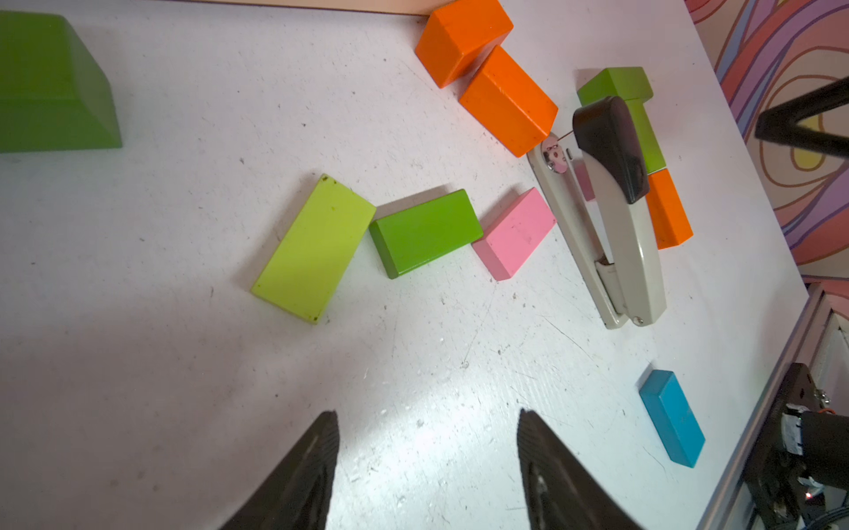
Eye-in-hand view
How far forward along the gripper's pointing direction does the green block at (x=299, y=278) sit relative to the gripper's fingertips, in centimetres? 4.8 centimetres.
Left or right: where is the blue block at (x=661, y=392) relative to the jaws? Right.
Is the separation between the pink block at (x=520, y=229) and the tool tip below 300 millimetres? Yes.
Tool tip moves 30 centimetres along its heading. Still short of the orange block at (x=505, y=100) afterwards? No.
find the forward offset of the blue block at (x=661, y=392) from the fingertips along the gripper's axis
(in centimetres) 9.2 centimetres.
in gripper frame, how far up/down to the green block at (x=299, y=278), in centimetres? Up by 2.4 centimetres.
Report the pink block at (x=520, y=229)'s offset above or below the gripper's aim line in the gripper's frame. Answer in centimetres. Up by 2.0 centimetres.
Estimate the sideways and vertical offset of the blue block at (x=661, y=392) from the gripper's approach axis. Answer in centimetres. Right by 17.4 centimetres, down by 9.2 centimetres.
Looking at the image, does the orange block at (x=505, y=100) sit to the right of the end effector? Yes.
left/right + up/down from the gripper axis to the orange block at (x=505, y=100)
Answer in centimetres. Right by 5.1 centimetres, up by 8.8 centimetres.
